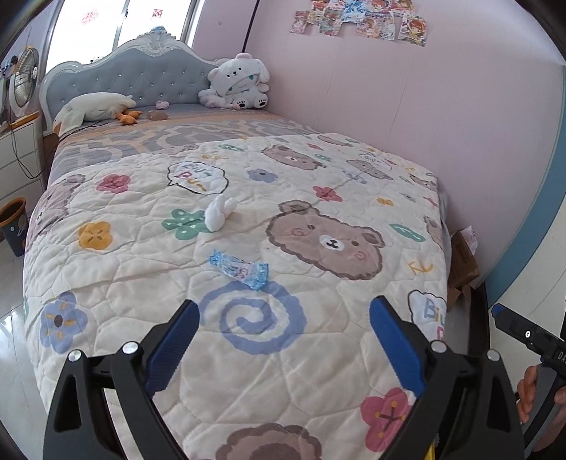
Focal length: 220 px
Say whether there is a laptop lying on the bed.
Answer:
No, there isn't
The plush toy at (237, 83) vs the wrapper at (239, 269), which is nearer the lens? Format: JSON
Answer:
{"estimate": "wrapper"}
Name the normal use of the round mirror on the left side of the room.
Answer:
Looking at your reflection
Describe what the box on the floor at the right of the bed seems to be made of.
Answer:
It seems to be made of brown cardboard.
